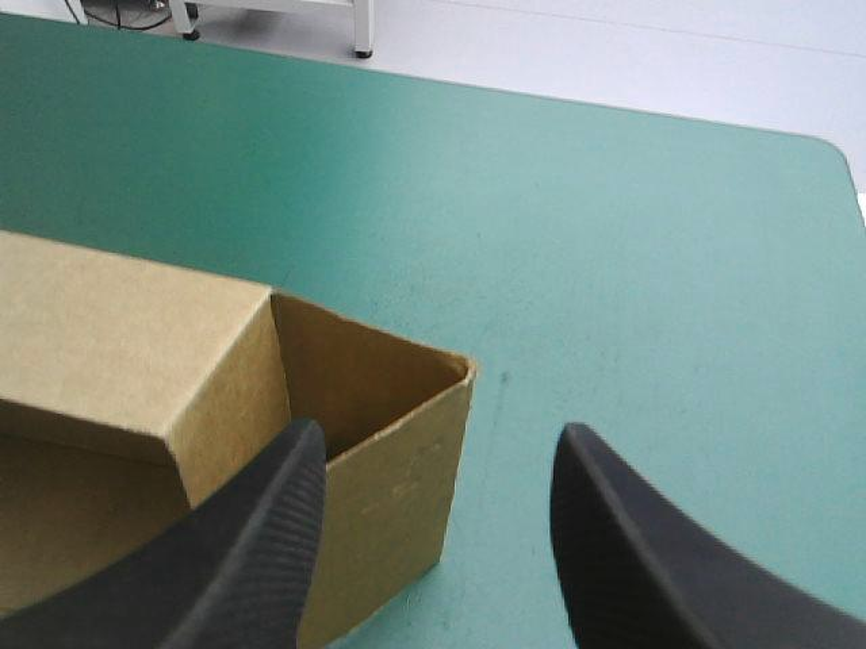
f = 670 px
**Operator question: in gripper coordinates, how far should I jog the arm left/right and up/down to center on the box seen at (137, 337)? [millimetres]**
The gripper should go 121 mm left and 40 mm down.

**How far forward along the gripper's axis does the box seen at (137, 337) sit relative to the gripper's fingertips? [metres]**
Around 0.146 m forward.

